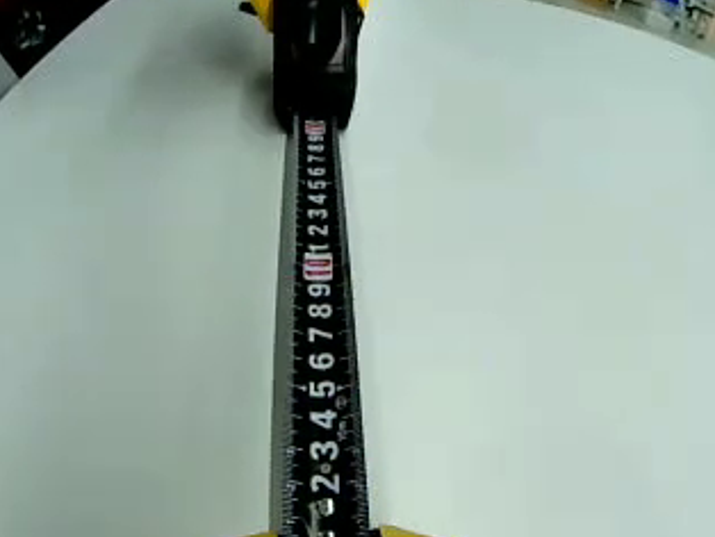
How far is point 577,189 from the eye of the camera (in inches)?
9.97

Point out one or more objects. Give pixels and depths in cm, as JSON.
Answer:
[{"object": "blade", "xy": [319, 376], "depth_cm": 14.9}]

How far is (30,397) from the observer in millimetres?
143

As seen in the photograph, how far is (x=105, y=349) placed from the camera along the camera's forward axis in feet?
0.526

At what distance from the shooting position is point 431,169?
249 millimetres

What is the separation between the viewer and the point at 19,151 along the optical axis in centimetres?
24.7

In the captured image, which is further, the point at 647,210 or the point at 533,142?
the point at 533,142

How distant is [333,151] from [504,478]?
0.535 feet

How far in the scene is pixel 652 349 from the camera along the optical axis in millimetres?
183

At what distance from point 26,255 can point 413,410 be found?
0.185 m

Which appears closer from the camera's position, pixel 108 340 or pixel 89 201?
pixel 108 340

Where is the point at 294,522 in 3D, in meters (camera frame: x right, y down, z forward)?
(-0.016, 0.067, 0.114)

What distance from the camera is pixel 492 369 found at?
171 millimetres

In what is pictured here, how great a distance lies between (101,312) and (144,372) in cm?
3.6

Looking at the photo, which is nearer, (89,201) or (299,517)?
(299,517)

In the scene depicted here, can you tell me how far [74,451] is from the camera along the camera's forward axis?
13.3 centimetres

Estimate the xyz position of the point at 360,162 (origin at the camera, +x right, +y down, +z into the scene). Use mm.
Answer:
(2, -55, 248)

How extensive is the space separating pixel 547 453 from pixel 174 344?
13.9 cm
